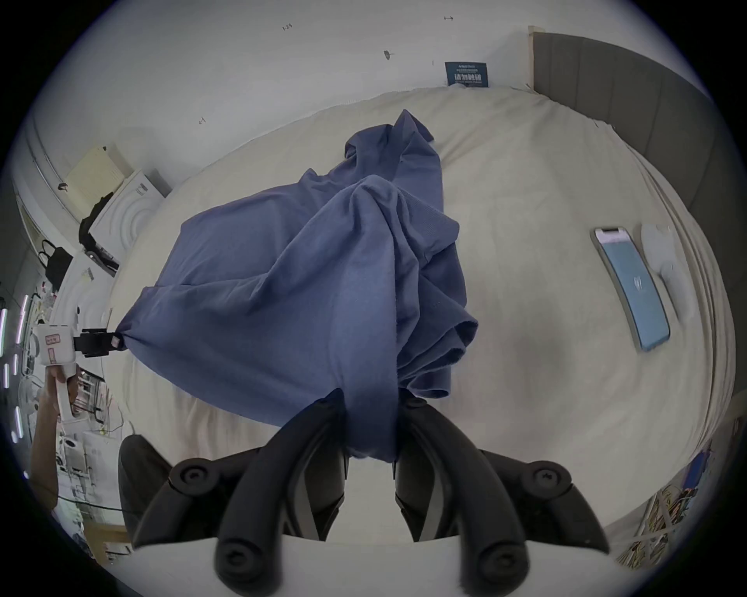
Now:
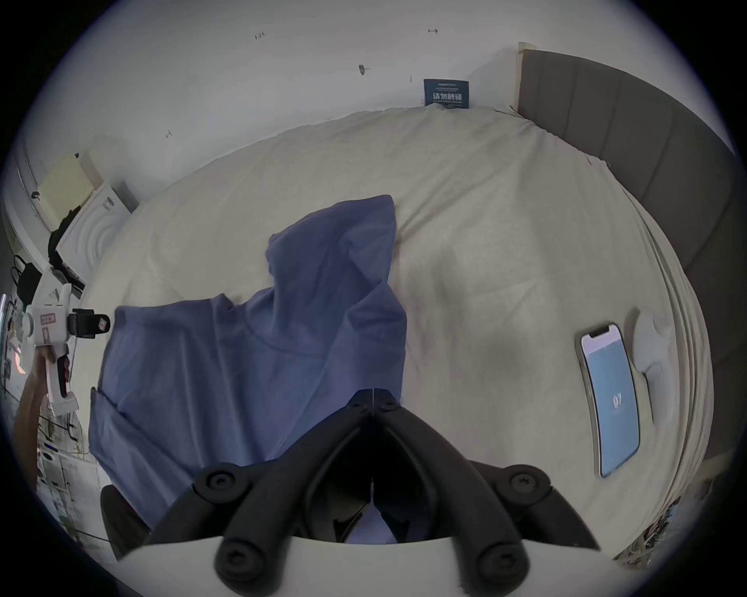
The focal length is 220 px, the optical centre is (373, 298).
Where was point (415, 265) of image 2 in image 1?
[456, 180]
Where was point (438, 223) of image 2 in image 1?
[470, 157]
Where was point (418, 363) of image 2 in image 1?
[468, 236]
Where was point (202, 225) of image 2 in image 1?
[259, 180]
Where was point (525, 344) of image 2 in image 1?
[548, 229]
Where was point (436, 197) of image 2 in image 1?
[466, 142]
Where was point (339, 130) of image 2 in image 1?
[374, 106]
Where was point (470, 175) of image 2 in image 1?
[492, 130]
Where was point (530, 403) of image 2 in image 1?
[561, 269]
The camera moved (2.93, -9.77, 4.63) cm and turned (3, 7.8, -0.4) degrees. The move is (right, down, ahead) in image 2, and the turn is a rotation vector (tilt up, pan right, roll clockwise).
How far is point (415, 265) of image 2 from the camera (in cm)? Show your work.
Same point in image 1: (456, 180)
Lens distortion: too large to triangulate
Estimated depth ≈ 20.0 cm
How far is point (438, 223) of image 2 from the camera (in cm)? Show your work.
Same point in image 1: (470, 157)
Lens distortion: too large to triangulate
Estimated depth ≈ 21.9 cm
